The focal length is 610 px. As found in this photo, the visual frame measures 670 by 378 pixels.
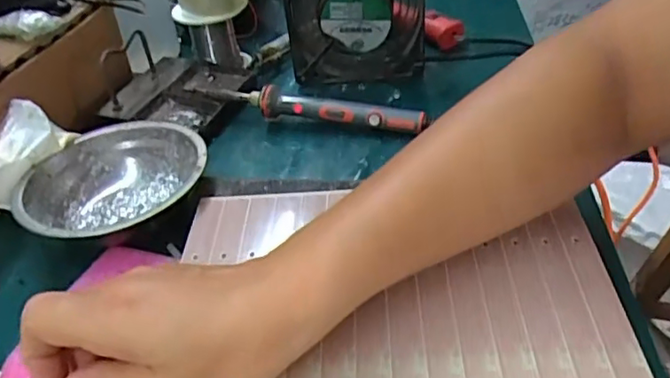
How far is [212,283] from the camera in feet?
0.92

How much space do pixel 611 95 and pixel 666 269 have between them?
2.218ft

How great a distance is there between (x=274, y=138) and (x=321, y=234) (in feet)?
0.73

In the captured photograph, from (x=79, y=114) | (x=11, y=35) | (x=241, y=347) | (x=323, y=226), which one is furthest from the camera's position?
(x=79, y=114)

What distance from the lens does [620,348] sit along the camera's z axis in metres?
0.29

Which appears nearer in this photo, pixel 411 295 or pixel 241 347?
pixel 241 347

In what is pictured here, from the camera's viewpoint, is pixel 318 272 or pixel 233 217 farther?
pixel 233 217

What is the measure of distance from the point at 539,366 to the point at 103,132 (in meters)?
0.35

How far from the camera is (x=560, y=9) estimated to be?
1.38 m

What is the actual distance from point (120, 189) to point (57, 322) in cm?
21.0

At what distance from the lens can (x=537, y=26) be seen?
1.37 meters

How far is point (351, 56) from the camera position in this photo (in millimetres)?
555

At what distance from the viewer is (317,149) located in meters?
0.49

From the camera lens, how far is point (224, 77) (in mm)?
575

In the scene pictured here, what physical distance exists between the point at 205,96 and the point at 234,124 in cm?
3.9

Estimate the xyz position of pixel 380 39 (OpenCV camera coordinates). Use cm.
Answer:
(4.1, -13.4, 54.4)

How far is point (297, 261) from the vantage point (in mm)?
286

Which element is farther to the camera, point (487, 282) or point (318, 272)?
point (487, 282)

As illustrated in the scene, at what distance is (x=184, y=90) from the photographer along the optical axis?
54.9 cm

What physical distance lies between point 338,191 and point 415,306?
4.52 inches

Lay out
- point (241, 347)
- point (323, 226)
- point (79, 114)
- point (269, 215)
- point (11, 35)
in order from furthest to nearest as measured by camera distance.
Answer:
point (79, 114) → point (11, 35) → point (269, 215) → point (323, 226) → point (241, 347)

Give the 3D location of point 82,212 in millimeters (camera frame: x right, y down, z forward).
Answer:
(-185, 17, 446)

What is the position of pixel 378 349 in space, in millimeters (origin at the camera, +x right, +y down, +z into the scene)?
(22, 80, 303)
